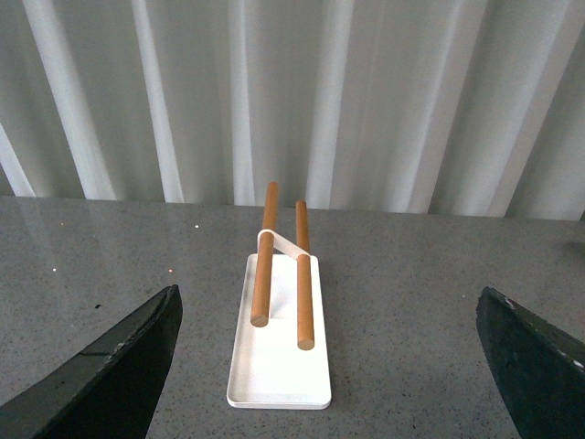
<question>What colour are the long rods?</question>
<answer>Orange-brown</answer>
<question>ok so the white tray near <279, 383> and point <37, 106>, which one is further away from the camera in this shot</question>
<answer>point <37, 106></answer>
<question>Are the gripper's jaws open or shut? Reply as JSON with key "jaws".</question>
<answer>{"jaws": "open"}</answer>
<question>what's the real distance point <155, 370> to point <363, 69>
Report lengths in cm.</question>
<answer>59.1</answer>
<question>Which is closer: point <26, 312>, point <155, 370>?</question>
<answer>point <155, 370></answer>
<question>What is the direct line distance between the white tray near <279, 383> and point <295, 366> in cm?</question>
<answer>2.8</answer>
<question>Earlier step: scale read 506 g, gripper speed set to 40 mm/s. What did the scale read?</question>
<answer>506 g</answer>
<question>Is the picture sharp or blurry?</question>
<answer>Mostly sharp</answer>
